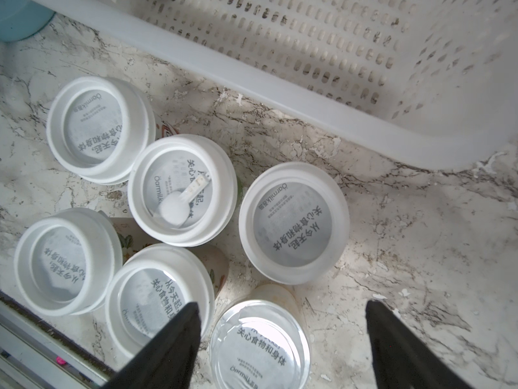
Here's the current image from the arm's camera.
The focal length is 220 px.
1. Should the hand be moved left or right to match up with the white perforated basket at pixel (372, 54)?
right
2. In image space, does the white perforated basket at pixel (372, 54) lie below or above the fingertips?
Above.
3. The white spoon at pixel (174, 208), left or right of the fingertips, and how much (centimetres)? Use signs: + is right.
-7.0
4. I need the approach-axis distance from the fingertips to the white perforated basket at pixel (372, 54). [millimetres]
167
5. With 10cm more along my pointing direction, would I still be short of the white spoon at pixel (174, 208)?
Nope.
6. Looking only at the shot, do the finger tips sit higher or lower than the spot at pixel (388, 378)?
Higher.
